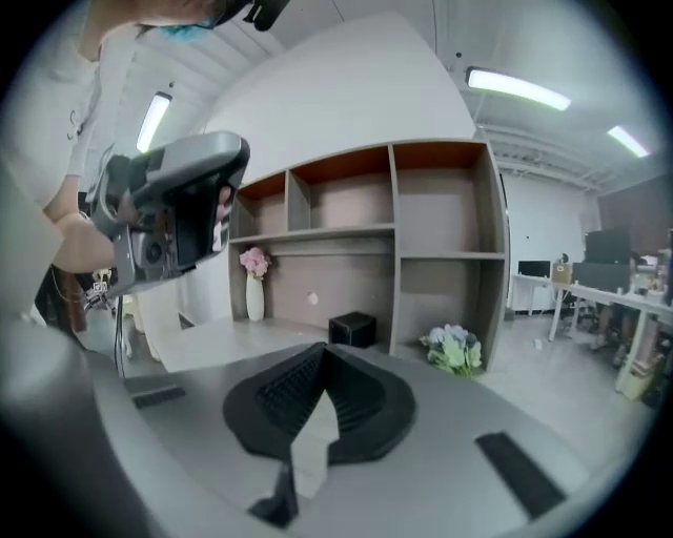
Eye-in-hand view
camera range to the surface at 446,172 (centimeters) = 37
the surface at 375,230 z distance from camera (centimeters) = 37
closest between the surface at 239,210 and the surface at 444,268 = surface at 444,268
